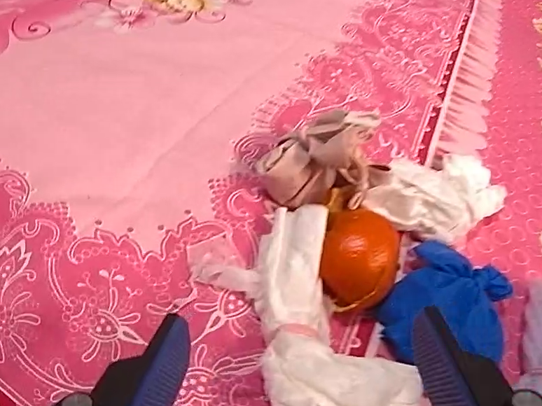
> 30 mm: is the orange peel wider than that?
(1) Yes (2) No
(1)
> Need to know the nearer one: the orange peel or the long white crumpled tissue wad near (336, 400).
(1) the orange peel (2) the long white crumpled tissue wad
(2)
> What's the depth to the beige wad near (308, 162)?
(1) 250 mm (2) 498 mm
(1)
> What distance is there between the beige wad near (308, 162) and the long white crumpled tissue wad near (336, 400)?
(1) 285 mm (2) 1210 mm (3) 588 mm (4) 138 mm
(4)
